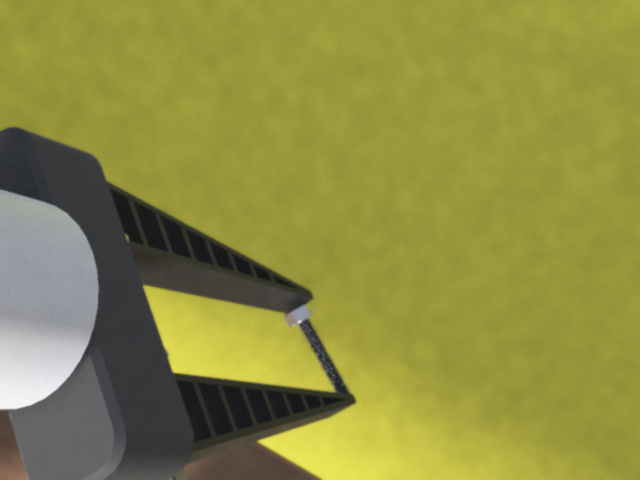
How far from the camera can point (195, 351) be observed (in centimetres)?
161.4

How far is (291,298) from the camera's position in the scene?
385 millimetres

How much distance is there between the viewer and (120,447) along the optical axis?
0.792ft

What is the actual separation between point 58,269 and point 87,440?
0.040 metres

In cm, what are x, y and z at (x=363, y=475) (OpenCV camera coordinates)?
(6.3, 34.1, 157.7)

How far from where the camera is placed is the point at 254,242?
1.636 meters

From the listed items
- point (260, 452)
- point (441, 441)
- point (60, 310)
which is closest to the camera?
point (60, 310)

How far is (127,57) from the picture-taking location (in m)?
1.689

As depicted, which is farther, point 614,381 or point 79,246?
point 614,381

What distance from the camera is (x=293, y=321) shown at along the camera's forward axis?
387mm

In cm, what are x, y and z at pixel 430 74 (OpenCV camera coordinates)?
(16.9, -25.3, 166.7)

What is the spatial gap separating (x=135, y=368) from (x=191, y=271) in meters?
0.075

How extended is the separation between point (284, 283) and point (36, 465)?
14.5cm

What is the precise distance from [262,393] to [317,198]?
1.325 metres

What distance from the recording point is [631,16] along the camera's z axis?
5.477 feet

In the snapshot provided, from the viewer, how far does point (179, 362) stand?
1.612 m

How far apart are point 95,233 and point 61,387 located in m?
0.042

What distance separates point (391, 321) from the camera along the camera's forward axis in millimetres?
1610

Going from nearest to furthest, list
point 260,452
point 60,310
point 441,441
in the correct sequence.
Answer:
point 60,310, point 260,452, point 441,441

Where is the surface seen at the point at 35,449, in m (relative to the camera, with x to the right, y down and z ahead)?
(-0.066, 0.048, 0.251)

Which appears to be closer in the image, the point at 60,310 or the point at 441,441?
the point at 60,310

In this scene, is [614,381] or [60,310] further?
[614,381]

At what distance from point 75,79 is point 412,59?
1.712 ft
